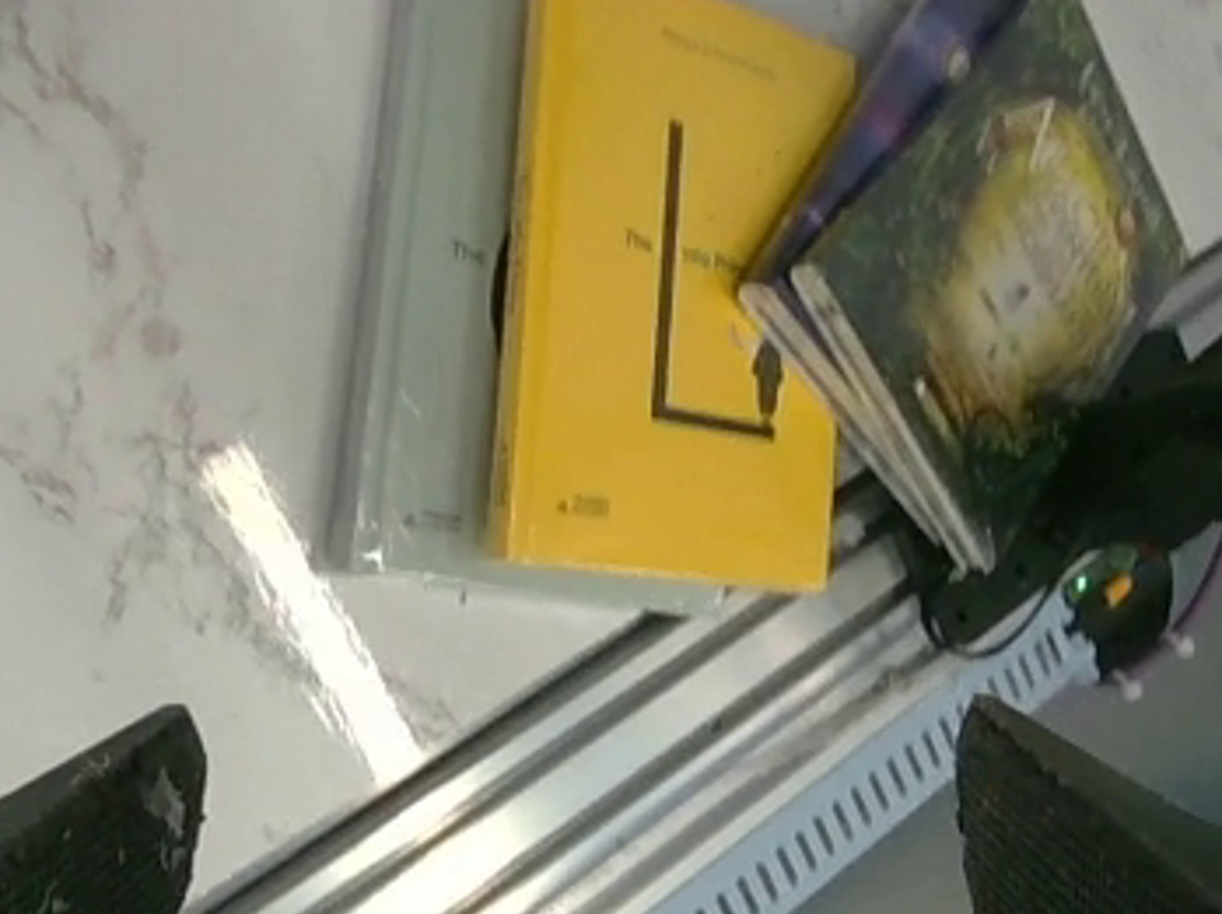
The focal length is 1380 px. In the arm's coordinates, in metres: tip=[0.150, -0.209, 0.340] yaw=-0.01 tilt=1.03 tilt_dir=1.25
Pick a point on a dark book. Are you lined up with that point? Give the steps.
Dark book: at (992, 278)
Spot straight below the gripper: (119, 676)
Offset right in the image ≈ 0.318 m
Offset up in the image ≈ 0.154 m
Image right, in the arm's axes = (cos(yaw), sin(yaw)) = (cos(-0.01), sin(-0.01)) = (1.000, -0.010)
Image up, in the arm's axes = (-sin(yaw), cos(yaw)) = (0.010, 1.000)
Move = offset right × image right + offset up × image up = 0.318 × (1.000, -0.010) + 0.154 × (0.010, 1.000) = (0.320, 0.151) m
Target = tip + move = (0.150, -0.209) + (0.320, 0.151) = (0.470, -0.058) m
Length of the move = √(0.320² + 0.151²) = 0.354 m
Lined up (within 0.02 m)? 0.354 ≥ 0.02, so no
